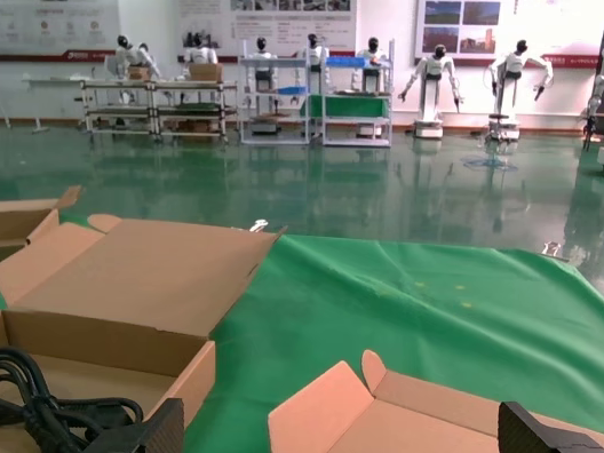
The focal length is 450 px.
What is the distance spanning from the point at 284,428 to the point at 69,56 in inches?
265.77

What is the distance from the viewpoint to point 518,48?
4.44 meters

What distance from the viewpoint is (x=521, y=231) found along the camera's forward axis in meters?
2.75

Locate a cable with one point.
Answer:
(28,402)

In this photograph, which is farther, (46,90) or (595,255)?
(46,90)

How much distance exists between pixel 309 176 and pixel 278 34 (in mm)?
2502

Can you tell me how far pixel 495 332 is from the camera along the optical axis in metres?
0.52

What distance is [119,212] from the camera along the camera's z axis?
3.12 metres

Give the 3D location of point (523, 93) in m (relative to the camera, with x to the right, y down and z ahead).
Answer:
(2.607, -1.571, 5.118)

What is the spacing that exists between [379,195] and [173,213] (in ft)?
4.96

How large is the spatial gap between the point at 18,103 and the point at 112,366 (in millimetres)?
6927

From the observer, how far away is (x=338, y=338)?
51.9 centimetres

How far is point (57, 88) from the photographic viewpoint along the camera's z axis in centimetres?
601.0

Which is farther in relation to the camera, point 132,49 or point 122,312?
point 132,49

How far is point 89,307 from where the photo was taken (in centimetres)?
48.4

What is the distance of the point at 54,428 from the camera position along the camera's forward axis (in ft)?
1.14

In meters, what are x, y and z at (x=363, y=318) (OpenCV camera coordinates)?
(0.077, 0.115, 0.558)

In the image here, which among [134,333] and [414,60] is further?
[414,60]
